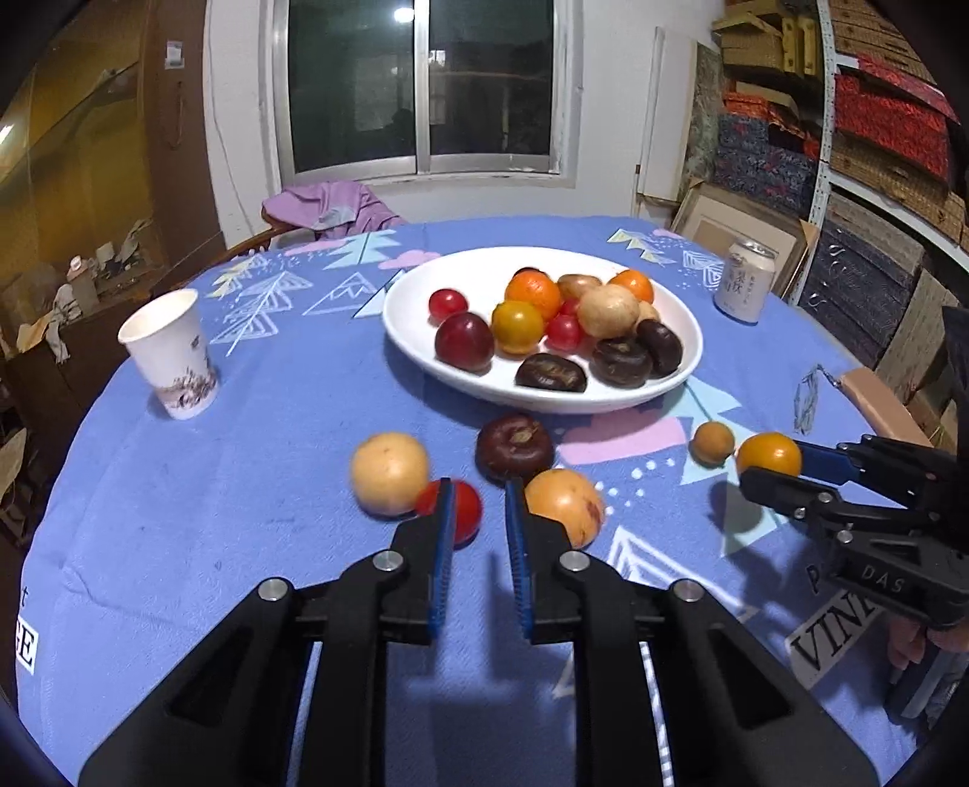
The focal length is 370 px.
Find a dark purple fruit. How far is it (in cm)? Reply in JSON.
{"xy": [513, 447], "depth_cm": 18.8}
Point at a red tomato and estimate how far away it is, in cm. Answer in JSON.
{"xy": [469, 503], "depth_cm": 16.0}
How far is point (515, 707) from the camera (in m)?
0.109
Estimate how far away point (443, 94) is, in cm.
104.5
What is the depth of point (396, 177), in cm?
120.7
